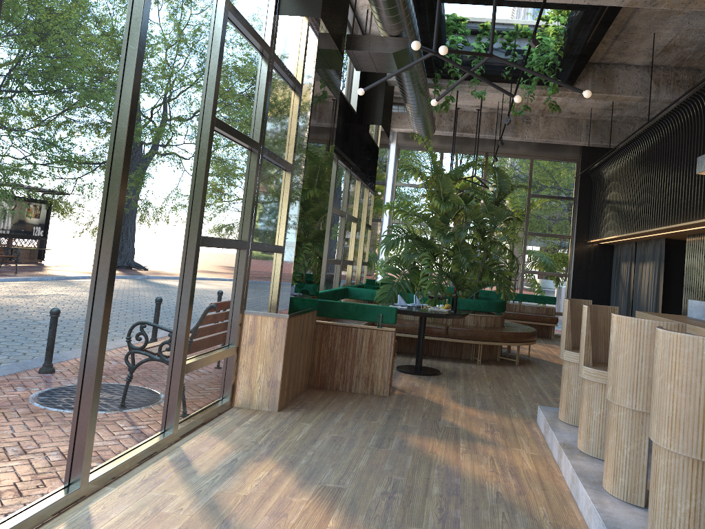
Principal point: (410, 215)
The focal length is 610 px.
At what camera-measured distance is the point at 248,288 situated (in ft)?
16.5

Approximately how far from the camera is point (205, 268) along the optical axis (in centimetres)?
434

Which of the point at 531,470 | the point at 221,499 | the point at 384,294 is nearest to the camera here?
the point at 221,499

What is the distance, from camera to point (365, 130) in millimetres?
9145

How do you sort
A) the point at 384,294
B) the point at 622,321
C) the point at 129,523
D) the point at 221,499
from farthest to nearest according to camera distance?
the point at 384,294, the point at 622,321, the point at 221,499, the point at 129,523

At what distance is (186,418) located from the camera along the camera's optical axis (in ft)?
13.9

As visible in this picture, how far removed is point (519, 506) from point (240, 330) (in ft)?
8.66

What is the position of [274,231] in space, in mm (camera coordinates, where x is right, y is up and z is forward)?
(-1125, -128, 5042)

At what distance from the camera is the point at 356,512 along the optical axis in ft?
10.3

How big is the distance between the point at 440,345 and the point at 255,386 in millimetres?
4129

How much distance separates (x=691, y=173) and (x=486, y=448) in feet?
14.7

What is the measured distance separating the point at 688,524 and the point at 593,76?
746 cm

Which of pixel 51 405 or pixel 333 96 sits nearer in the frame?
pixel 51 405

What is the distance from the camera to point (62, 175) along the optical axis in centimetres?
272

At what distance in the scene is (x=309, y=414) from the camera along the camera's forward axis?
4.94 m

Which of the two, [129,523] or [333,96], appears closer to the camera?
[129,523]

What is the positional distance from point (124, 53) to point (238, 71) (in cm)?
154

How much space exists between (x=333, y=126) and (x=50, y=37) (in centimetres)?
351

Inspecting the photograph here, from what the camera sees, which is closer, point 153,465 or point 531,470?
point 153,465

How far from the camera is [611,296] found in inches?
483

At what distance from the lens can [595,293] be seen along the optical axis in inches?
496

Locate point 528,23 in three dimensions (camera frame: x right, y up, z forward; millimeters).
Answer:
(1771, 2905, 9229)

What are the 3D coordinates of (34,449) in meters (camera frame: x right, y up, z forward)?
(-1.66, -1.03, 2.70)
